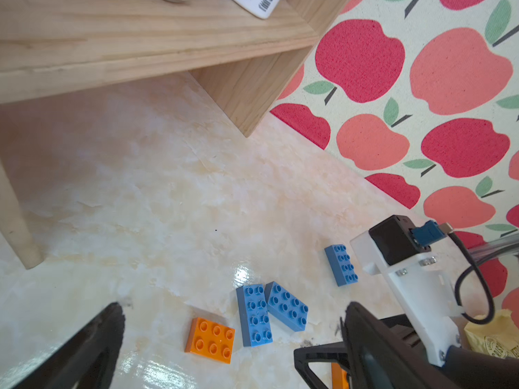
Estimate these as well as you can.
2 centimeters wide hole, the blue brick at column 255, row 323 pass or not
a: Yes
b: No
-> b: No
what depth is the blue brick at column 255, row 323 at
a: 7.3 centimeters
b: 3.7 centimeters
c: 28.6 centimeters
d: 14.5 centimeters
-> c: 28.6 centimeters
